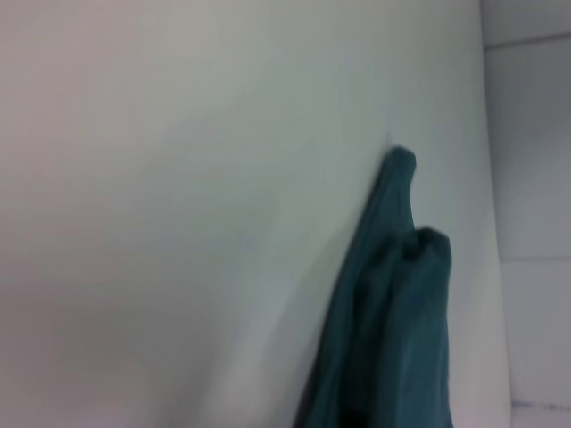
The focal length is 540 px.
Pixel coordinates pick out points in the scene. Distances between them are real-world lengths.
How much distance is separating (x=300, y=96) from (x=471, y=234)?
50.9cm

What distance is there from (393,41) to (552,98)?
58.4cm

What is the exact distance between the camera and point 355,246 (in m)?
0.267

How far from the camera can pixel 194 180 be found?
150 millimetres

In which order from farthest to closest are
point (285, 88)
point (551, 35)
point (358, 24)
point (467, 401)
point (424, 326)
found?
point (551, 35) > point (467, 401) > point (358, 24) > point (424, 326) > point (285, 88)

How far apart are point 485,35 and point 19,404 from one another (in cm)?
87.5

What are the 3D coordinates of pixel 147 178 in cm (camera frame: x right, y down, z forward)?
(-3.2, -1.0, 13.2)

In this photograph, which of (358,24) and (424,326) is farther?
(358,24)

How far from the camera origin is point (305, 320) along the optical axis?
0.215 metres

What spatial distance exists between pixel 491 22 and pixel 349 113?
653mm

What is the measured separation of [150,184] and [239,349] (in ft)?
0.209

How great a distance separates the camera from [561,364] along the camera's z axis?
106.9 centimetres

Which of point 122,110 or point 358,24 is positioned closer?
point 122,110

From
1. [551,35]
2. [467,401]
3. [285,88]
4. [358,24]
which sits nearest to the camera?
[285,88]

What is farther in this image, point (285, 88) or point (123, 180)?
point (285, 88)

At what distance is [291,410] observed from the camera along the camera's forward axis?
0.659ft

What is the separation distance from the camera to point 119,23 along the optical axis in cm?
12.5

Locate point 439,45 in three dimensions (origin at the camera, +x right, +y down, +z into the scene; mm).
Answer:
(150, -162, 514)

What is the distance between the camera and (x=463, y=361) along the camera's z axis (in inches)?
22.67

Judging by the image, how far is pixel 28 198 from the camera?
0.334 ft

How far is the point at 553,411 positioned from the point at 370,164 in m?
1.060

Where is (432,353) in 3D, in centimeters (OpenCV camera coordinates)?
(6.8, 6.0, 24.3)

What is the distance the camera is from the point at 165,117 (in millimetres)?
139
